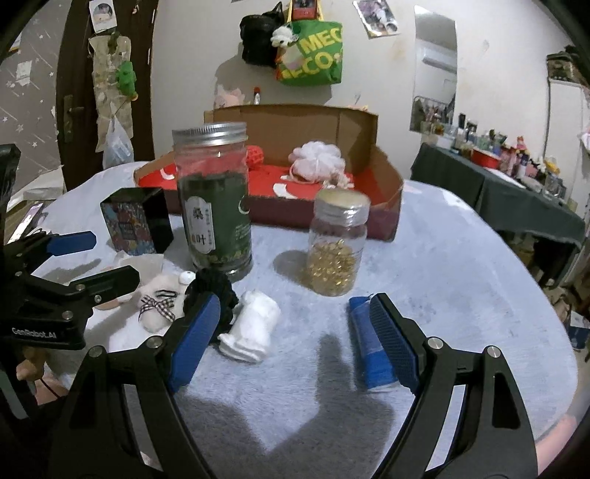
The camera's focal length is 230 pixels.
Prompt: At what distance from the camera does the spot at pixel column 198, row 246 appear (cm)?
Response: The spot at pixel column 198, row 246 is at a depth of 16.4 cm.

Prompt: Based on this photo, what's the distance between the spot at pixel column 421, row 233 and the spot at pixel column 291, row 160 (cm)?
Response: Straight-line distance, the spot at pixel column 421, row 233 to the spot at pixel column 291, row 160: 26.8 cm.

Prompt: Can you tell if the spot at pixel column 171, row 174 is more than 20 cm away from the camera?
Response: yes

